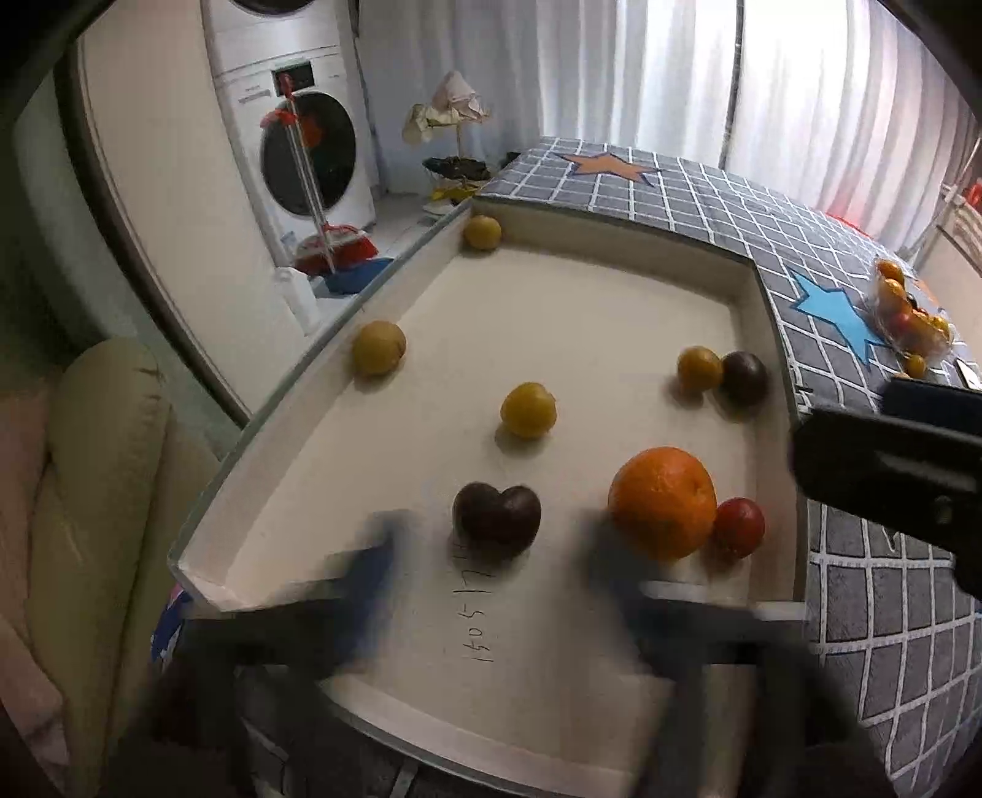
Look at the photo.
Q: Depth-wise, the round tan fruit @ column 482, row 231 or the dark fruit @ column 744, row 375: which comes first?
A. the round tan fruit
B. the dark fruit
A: B
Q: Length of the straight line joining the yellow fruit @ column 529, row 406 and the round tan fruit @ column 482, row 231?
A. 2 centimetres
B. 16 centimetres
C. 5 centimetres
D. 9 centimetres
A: B
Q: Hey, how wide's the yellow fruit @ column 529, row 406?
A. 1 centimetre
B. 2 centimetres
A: B
